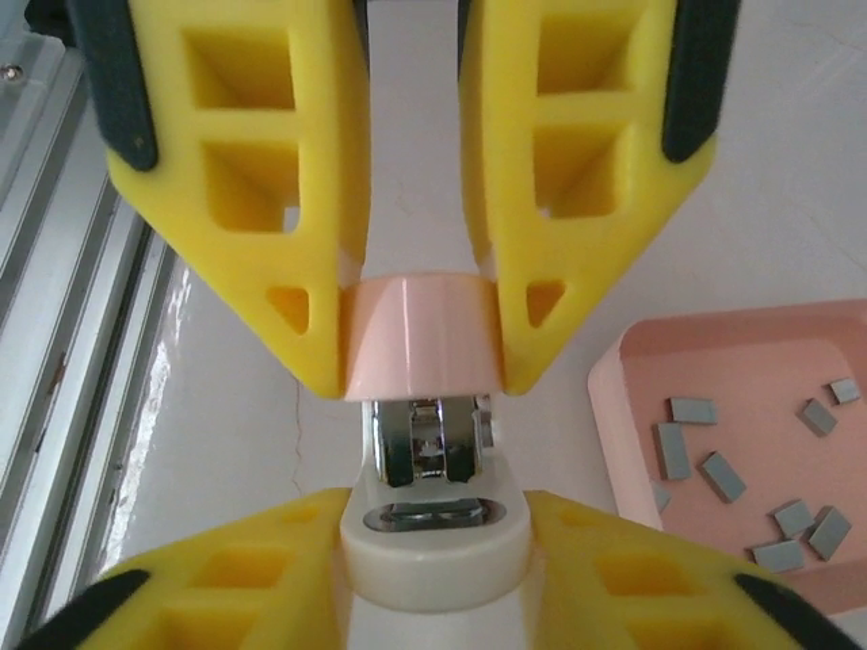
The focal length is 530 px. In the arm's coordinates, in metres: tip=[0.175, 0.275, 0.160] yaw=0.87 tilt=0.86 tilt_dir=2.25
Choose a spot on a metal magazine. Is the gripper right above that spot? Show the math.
Metal magazine: at (427, 440)
Going straight down, the gripper lands at: (438, 515)
Error right in the picture: about -0.006 m
Error up in the picture: about 0.009 m
Picture right, in the arm's axes = (cos(yaw), sin(yaw)) = (cos(0.87), sin(0.87)) = (0.645, 0.764)
Picture up, in the arm's axes = (-sin(yaw), cos(yaw)) = (-0.764, 0.645)
Move = error right * picture right + error up * picture up = -0.006 * (0.645, 0.764) + 0.009 * (-0.764, 0.645) = (-0.011, 0.001) m
Target = tip + move = (0.175, 0.275) + (-0.011, 0.001) = (0.164, 0.276) m
Distance to move = sqrt((-0.011)^2 + 0.001^2) = 0.011 m
Lined up (within 0.02 m)? 0.011 < 0.02, so yes
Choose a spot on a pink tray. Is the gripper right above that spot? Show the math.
Pink tray: at (610, 406)
Going straight down, the gripper lands at: (438, 515)
Error right in the picture: about 0.106 m
Error up in the picture: about 0.051 m
Picture right, in the arm's axes = (cos(yaw), sin(yaw)) = (cos(0.87), sin(0.87)) = (0.645, 0.764)
Picture up, in the arm's axes = (-sin(yaw), cos(yaw)) = (-0.764, 0.645)
Move = error right * picture right + error up * picture up = 0.106 * (0.645, 0.764) + 0.051 * (-0.764, 0.645) = (0.029, 0.114) m
Target = tip + move = (0.175, 0.275) + (0.029, 0.114) = (0.204, 0.389) m
Distance to move = sqrt(0.029^2 + 0.114^2) = 0.118 m
Lined up (within 0.02 m)? 0.118 >= 0.02, so no
